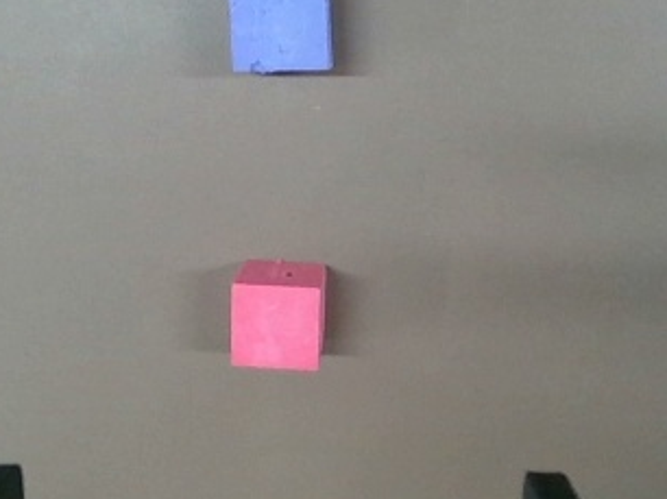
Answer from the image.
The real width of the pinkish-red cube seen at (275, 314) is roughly 66 mm.
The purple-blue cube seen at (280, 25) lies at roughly 532 mm from the camera.
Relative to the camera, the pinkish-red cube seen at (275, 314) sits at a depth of 568 mm.
